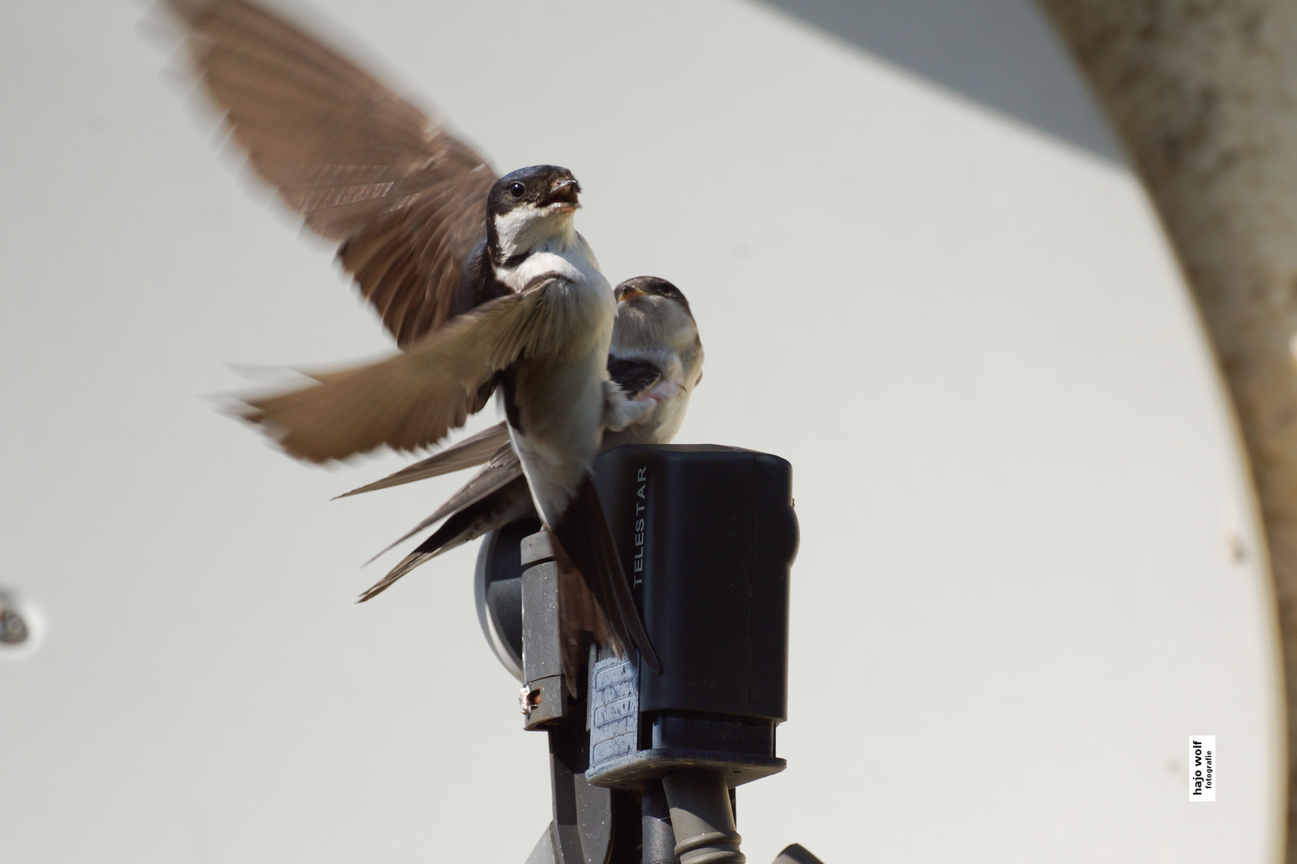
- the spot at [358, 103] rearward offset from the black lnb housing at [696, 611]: 187 mm.
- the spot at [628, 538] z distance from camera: 474 mm.
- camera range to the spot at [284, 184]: 592 mm.
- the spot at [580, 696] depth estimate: 492 mm.
